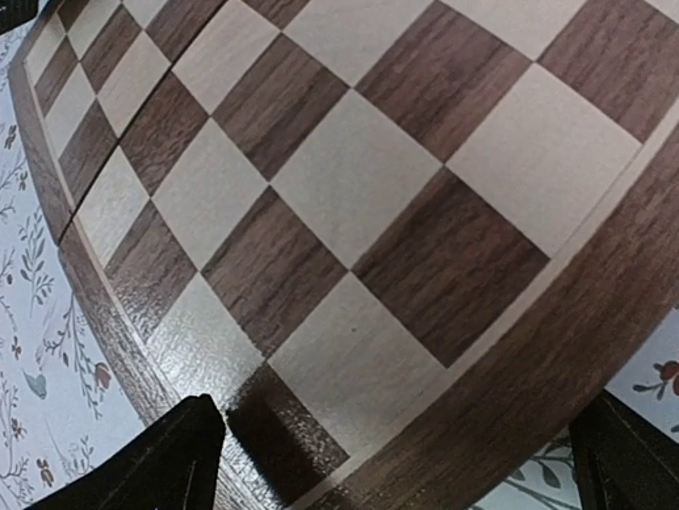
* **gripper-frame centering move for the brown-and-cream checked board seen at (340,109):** left by 1.2 centimetres, up by 6.0 centimetres
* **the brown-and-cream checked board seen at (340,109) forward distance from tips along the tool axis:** 4.0 centimetres
